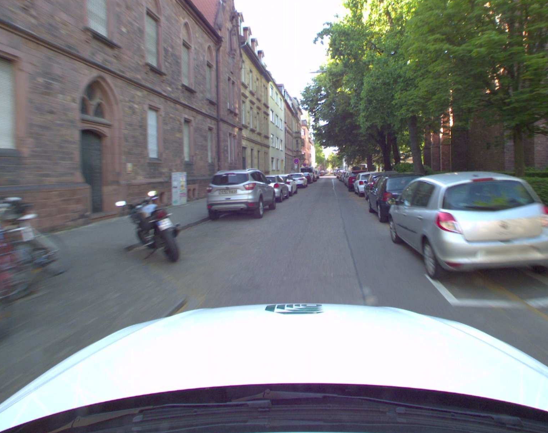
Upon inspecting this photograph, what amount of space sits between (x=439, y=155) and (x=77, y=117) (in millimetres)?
55659

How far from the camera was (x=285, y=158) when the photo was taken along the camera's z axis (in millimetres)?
49485

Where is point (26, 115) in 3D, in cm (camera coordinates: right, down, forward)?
(-560, -228, 790)

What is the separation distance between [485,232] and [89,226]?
970 cm

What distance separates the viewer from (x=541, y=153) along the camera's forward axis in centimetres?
2075

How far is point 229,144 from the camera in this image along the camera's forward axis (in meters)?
23.1

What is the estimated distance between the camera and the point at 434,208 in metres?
5.00

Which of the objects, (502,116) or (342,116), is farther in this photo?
(342,116)

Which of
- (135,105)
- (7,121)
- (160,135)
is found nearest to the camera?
(7,121)

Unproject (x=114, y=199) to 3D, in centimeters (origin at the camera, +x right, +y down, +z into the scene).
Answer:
(-500, -57, 1116)

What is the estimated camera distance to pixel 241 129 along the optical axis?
2549 centimetres

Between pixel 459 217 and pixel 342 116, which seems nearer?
pixel 459 217

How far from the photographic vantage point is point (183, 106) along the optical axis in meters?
16.0

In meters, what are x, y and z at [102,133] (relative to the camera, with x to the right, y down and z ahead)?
(-5.38, -2.60, 10.94)

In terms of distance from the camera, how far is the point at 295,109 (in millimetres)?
68185

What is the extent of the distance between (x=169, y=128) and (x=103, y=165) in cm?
400

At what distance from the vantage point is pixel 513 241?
4342 mm

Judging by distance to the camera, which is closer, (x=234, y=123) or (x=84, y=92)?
(x=84, y=92)

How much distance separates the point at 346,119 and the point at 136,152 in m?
24.2

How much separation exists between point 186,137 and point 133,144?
16.4 ft

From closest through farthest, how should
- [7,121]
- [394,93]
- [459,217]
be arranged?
1. [459,217]
2. [7,121]
3. [394,93]

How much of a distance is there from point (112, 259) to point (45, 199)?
3.34 metres

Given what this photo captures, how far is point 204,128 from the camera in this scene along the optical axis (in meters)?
18.7
